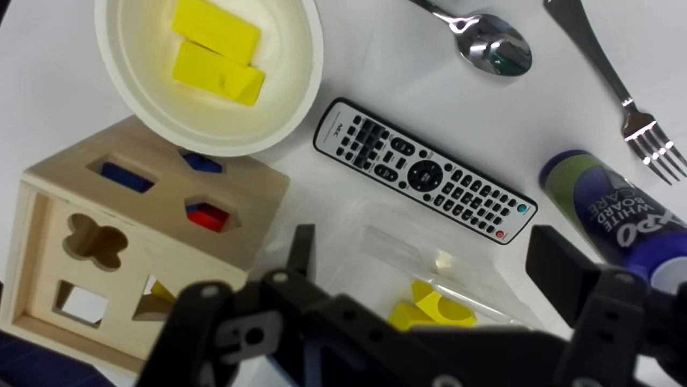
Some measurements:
Would denying that the spray bottle at <617, 209> is to the left of the remote be a mistake?
No
An instruction says 'move ___ from the remote to reach the spray bottle at <617, 209>' in the camera's view. Which word would make it wrong, left or right?
Left
